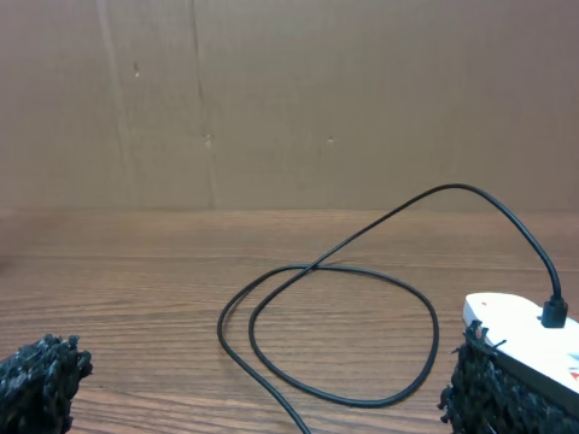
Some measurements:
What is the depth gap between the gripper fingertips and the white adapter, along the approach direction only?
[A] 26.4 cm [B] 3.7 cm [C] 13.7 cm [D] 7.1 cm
[C]
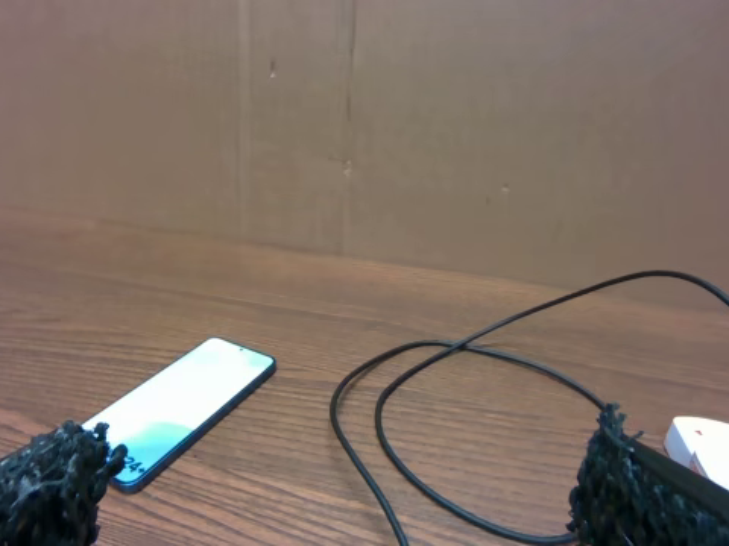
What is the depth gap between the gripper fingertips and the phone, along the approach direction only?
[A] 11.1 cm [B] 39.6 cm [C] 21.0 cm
[C]
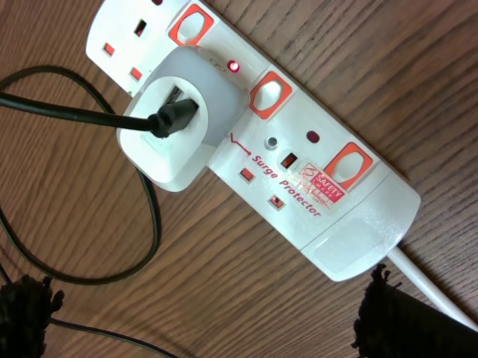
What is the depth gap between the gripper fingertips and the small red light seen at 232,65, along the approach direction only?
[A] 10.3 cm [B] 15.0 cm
[A]
